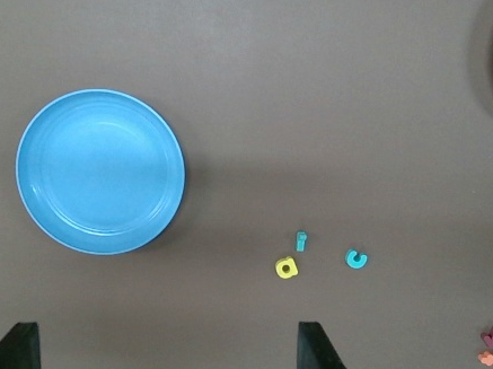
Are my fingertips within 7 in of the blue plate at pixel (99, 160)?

No

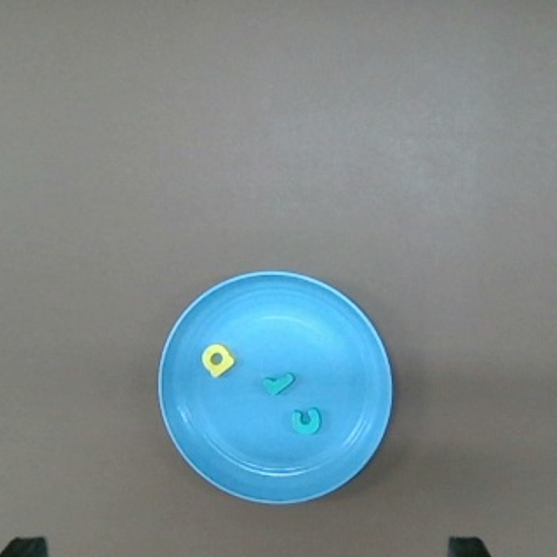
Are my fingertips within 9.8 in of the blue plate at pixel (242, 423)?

No

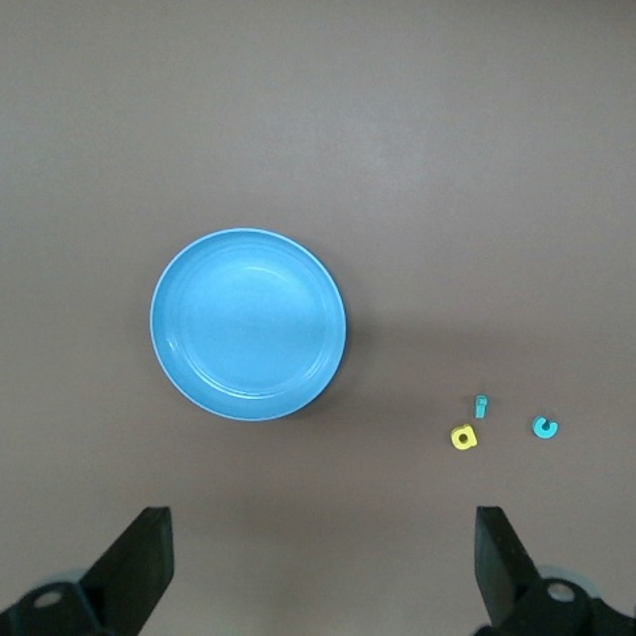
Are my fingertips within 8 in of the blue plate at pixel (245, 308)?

No

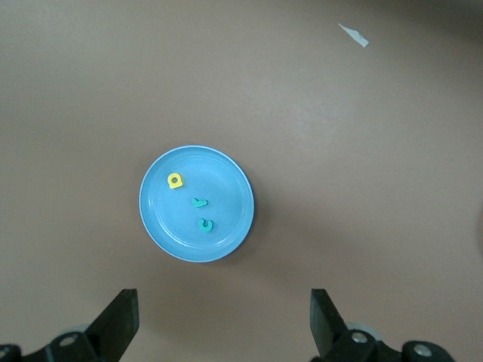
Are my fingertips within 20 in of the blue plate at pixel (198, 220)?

Yes

